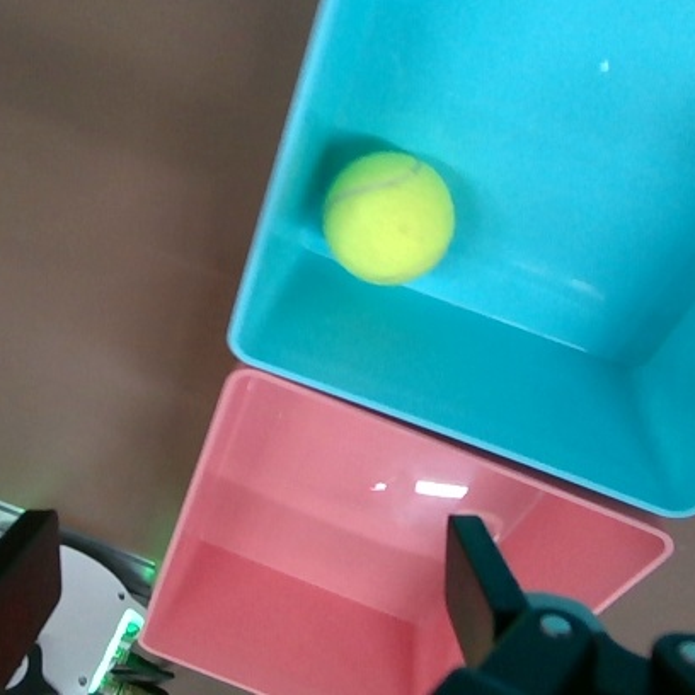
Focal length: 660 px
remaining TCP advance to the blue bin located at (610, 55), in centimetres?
15.7cm
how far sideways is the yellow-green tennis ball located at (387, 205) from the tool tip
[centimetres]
5.2cm right
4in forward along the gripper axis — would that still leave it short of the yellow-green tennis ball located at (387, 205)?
Yes
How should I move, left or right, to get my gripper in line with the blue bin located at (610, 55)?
Right
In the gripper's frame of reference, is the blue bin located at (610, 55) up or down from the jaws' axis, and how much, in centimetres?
15.1cm up
